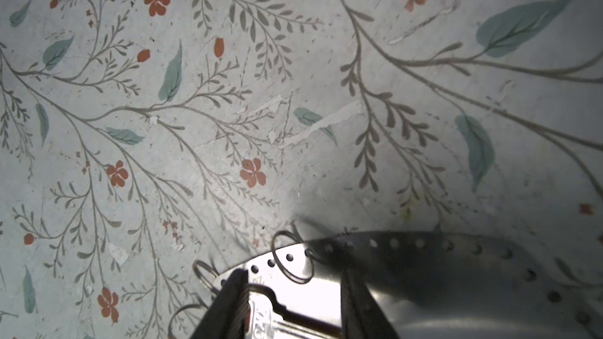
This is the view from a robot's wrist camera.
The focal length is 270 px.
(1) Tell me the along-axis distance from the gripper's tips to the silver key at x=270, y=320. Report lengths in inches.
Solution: About 0.6 inches.
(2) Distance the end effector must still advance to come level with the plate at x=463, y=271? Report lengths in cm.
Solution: About 0.8 centimeters.
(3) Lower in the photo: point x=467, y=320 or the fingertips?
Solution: Point x=467, y=320.
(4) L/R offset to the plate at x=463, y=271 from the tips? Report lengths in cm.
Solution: 6.8 centimeters right.
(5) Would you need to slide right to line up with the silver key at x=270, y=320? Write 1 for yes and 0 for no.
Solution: 0
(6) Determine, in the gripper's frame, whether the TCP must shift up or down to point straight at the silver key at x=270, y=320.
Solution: Down.
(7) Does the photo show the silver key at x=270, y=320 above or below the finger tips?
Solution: Below.
